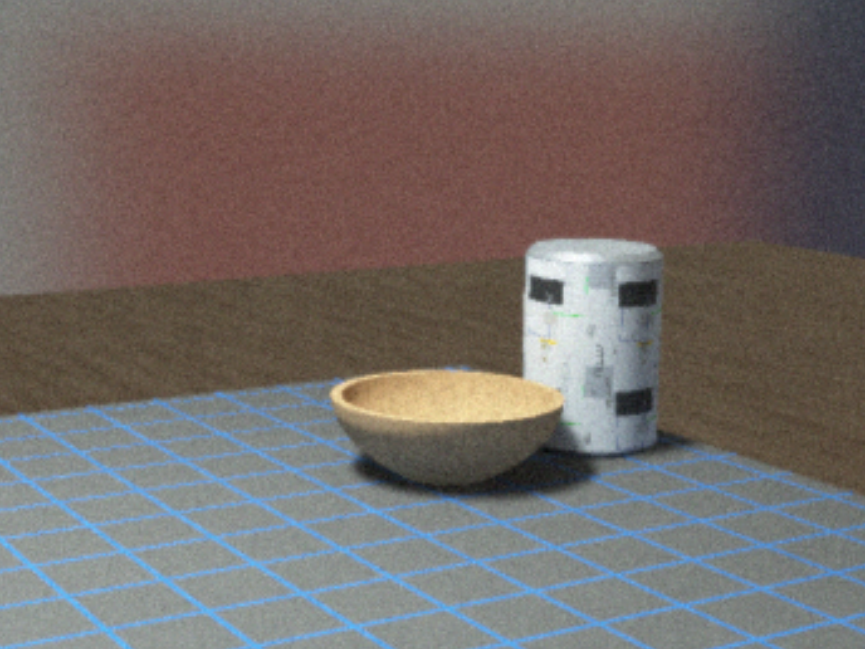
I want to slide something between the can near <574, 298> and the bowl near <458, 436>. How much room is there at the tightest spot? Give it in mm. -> 6
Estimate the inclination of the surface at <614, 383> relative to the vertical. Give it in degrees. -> 0
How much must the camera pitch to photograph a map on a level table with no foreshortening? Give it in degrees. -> 80
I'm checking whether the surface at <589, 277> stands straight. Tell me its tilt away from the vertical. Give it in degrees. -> 0
